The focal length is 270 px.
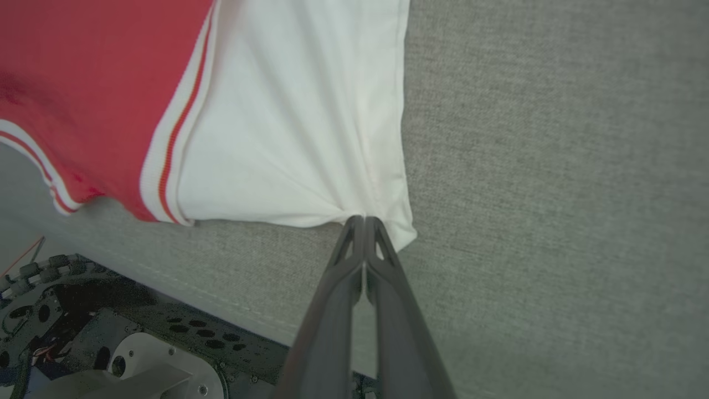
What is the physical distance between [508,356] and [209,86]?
7.38 inches

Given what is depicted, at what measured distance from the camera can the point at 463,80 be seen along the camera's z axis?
0.369 feet

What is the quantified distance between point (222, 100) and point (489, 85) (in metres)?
0.13

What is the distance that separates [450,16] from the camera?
0.377 ft

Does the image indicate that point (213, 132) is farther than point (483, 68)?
Yes

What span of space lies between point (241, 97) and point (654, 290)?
20.1 cm

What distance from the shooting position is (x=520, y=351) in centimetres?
10.4

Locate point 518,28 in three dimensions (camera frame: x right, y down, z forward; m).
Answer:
(0.069, -0.071, 0.111)

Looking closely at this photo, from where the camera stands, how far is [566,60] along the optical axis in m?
0.11

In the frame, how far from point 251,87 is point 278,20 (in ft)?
0.12

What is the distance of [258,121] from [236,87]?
23mm

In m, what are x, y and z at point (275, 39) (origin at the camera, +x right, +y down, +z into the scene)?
(-0.038, -0.078, 0.132)

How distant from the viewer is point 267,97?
13.5cm

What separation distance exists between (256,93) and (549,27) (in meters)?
0.14

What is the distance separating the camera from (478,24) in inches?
4.46

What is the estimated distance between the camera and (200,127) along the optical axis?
0.14m

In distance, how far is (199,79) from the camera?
0.452 feet

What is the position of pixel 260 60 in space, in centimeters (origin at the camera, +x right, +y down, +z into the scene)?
(-4.7, -6.9, 13.6)

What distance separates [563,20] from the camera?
0.351 feet
